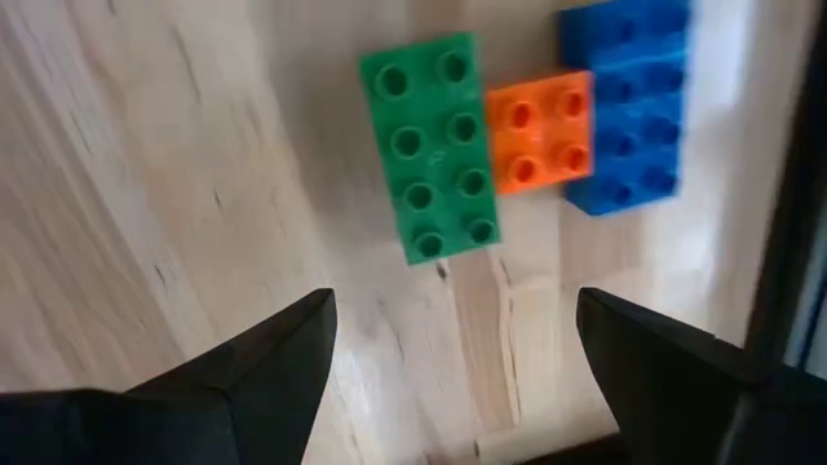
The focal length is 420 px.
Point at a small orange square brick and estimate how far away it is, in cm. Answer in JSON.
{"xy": [539, 127], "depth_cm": 12.6}
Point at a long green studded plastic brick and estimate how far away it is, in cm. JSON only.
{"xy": [429, 146], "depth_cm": 11.8}
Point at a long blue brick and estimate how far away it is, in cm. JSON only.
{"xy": [631, 105], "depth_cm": 13.1}
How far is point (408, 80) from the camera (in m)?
0.109
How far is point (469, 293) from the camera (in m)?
0.168
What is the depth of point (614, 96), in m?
0.128
